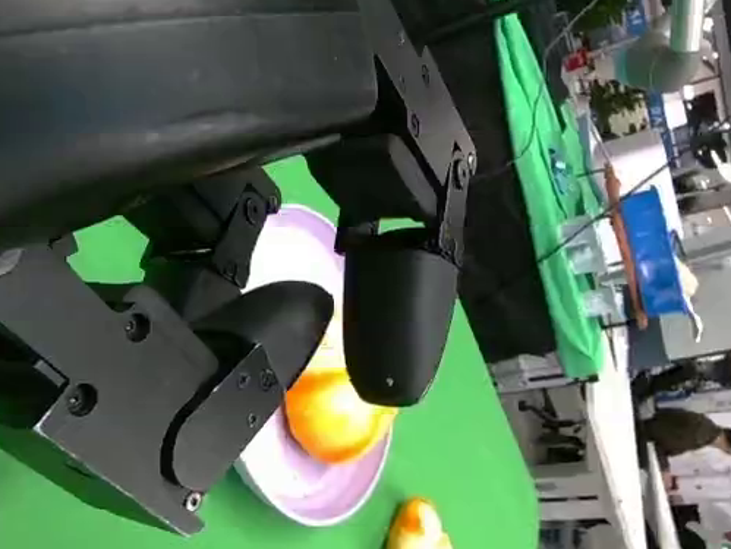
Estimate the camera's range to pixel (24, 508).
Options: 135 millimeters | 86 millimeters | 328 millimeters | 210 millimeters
210 millimeters
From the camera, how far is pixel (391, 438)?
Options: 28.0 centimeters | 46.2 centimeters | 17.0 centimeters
46.2 centimeters
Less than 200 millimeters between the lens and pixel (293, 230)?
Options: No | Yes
No
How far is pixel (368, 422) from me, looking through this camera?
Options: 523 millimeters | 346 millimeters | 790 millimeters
346 millimeters
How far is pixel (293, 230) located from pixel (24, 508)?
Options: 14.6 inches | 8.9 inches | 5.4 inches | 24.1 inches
8.9 inches
